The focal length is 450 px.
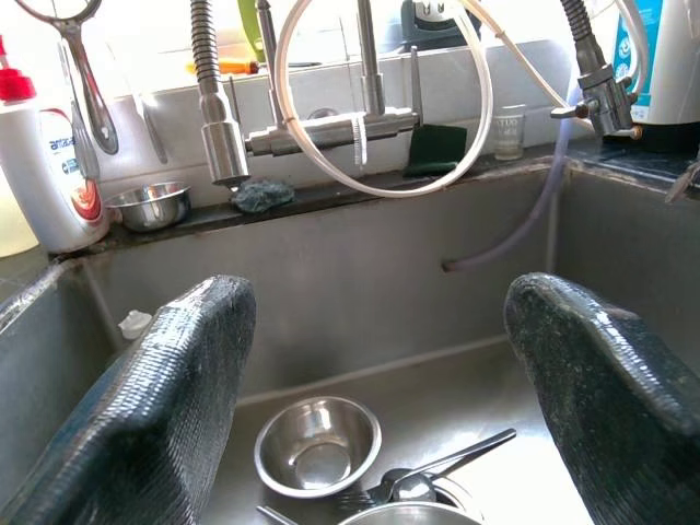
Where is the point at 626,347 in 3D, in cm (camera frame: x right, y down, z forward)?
(4.0, 1.2, 6.4)

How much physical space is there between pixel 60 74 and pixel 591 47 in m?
0.473

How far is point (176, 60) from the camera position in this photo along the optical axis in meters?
0.501

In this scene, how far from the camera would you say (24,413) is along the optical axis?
0.304 metres

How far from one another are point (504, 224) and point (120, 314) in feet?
1.430

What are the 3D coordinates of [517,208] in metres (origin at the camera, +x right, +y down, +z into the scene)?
(0.191, -0.064, 0.509)

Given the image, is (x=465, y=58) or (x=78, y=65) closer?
(x=78, y=65)

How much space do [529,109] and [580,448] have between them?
21.00 inches

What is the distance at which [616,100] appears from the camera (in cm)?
34.2

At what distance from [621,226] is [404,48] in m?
0.311

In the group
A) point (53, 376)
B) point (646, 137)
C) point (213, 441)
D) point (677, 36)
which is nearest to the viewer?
point (213, 441)

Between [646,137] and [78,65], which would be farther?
[646,137]

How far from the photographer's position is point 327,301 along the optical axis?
50.1cm

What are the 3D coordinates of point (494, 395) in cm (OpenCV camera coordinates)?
(15.5, 14.7, 48.3)

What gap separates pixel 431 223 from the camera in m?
0.494

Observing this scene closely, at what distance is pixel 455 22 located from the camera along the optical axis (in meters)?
0.499

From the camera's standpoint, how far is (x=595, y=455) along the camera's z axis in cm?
6.8

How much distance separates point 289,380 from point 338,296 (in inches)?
4.79

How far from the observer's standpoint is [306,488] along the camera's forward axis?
1.377ft

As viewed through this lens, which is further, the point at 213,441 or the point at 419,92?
the point at 419,92

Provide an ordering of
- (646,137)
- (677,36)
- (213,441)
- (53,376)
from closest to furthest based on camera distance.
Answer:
(213,441) → (53,376) → (677,36) → (646,137)

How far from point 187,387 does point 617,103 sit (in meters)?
0.392

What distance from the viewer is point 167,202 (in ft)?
1.414
